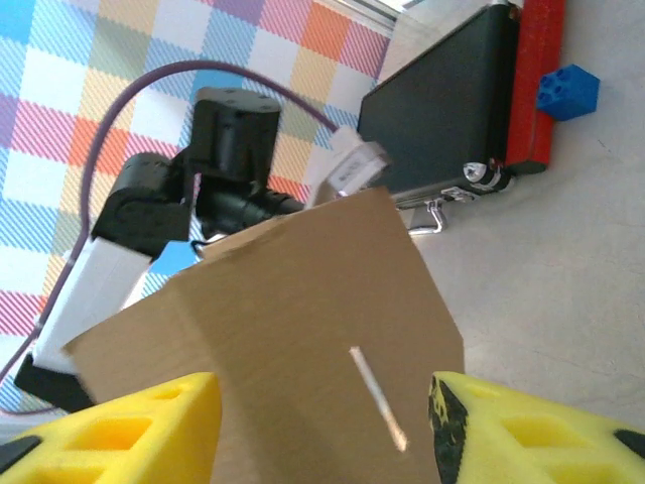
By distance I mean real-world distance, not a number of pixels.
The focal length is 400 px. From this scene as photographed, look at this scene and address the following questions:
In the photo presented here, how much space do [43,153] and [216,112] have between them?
57.3 cm

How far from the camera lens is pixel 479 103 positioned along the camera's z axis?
1.329ft

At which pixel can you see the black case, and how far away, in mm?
(444, 111), 453 mm

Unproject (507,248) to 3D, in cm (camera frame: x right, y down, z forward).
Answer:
(19.9, 0.5, 41.4)

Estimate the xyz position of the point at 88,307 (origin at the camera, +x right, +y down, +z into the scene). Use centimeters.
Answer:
(-21.2, 5.9, 36.3)

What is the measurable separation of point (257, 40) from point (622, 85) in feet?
2.032

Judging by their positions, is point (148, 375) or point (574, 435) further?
point (148, 375)

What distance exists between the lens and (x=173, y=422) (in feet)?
0.222

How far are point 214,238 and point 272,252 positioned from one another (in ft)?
0.792

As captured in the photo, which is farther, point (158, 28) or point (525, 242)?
point (158, 28)

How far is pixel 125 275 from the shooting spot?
13.73 inches

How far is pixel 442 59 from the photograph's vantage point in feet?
1.575

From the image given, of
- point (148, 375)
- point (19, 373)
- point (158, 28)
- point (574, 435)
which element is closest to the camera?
point (574, 435)

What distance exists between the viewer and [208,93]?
30.2 cm

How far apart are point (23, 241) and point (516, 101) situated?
0.817 meters

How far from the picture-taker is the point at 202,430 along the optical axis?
80 millimetres

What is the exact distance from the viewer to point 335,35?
0.802 m

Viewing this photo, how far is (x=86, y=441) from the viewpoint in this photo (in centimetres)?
6.6
